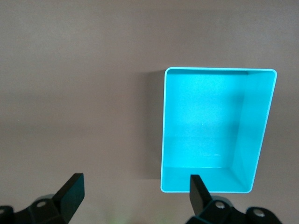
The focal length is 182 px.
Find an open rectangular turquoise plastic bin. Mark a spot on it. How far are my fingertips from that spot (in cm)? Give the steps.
Where the fingertips would meet: pixel (138, 178), depth ≈ 16.4 cm
Open rectangular turquoise plastic bin: pixel (261, 135), depth ≈ 42.2 cm
Forward = object depth − fingertip depth = 42.2 − 16.4 = 25.8 cm
Right of the fingertips ≈ 27.2 cm
Down from the fingertips ≈ -0.7 cm
Total distance = √(forward² + right² + down²) = √(25.8² + 27.2² + (-0.7)²) = 37.5 cm
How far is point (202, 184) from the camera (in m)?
0.130
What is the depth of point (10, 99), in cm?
50.0
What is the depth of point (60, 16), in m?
0.440
